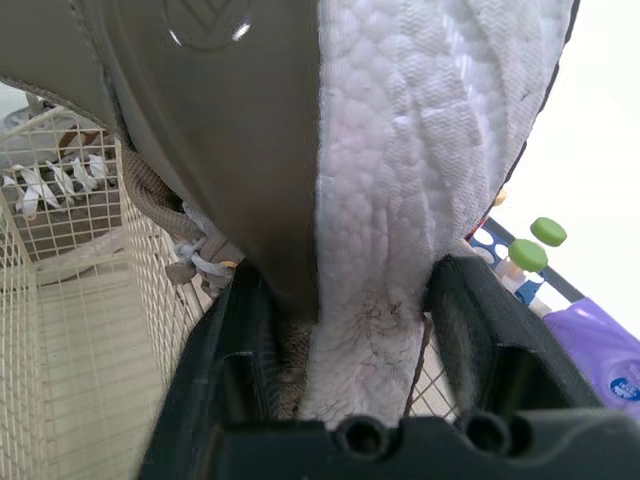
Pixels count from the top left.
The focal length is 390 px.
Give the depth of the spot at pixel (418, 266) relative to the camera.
Approximately 8.0 centimeters.
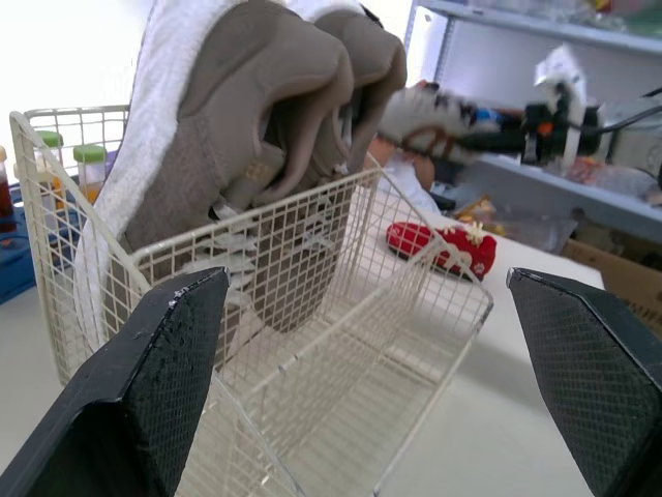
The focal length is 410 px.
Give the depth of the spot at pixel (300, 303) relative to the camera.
Approximately 37.8 centimeters.
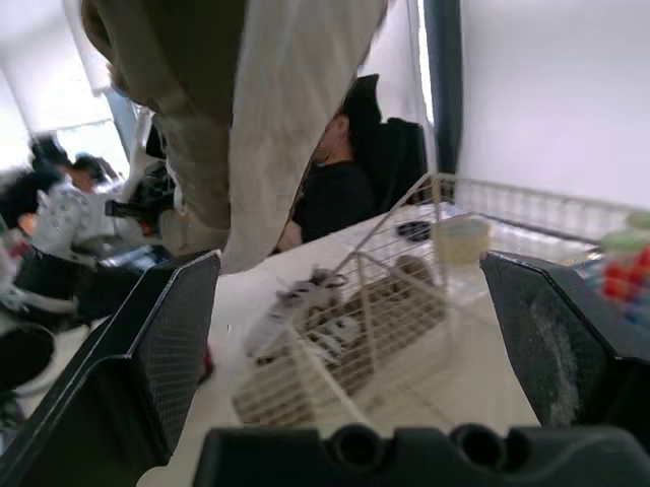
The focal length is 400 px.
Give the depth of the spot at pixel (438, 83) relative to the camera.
Approximately 104.4 centimeters.
